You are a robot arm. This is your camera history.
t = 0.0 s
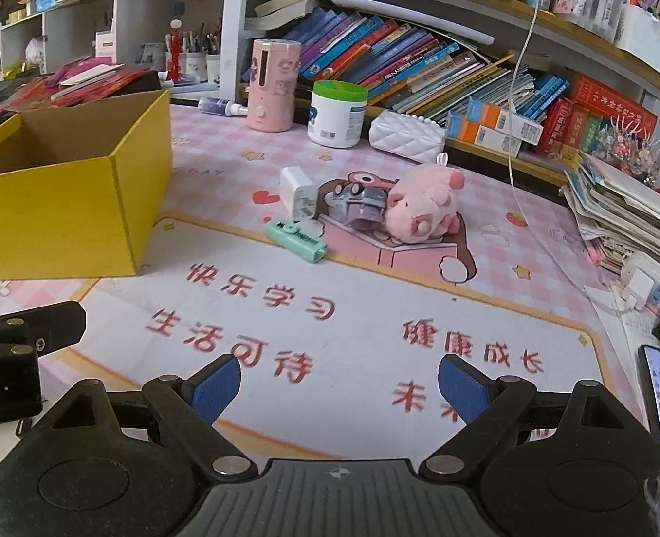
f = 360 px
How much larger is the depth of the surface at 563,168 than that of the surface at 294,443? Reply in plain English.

I'd say 40.8 cm.

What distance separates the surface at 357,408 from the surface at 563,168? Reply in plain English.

My estimate is 67.9 cm.

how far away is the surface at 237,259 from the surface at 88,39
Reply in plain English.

My estimate is 128.4 cm.

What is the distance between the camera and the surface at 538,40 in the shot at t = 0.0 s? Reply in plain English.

I'd estimate 57.1 cm.

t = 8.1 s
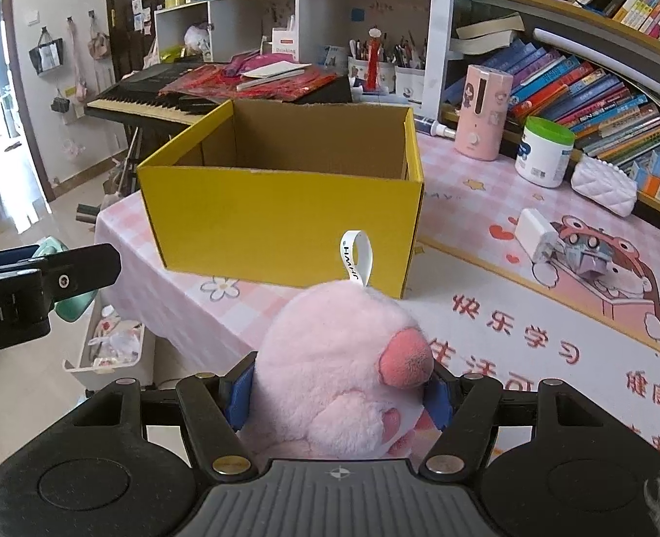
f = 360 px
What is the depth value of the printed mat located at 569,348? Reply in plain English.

Around 28.6 cm.

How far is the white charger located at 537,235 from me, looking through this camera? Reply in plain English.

About 36.4 cm from the camera.

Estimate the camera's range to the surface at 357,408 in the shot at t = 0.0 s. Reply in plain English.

I'd say 24.4 cm.

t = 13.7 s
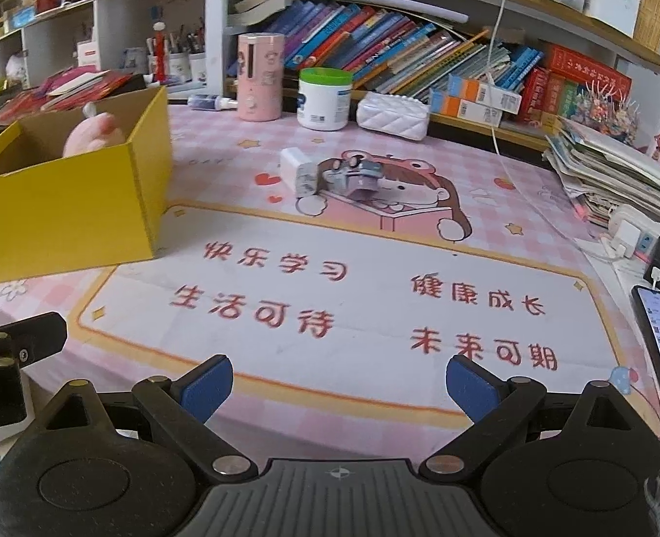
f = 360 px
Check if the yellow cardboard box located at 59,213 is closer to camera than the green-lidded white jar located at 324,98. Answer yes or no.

yes

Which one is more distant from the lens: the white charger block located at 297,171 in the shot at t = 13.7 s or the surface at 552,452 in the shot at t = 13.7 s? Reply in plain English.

It's the white charger block located at 297,171 in the shot at t = 13.7 s.

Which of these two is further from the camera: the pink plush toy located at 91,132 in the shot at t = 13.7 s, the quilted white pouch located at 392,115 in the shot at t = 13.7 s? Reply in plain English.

I'd go with the quilted white pouch.

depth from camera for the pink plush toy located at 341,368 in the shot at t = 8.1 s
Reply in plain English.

Depth: 10.4 cm.

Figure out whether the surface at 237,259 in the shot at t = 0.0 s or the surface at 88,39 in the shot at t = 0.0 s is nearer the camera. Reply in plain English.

The surface at 237,259 in the shot at t = 0.0 s is in front.

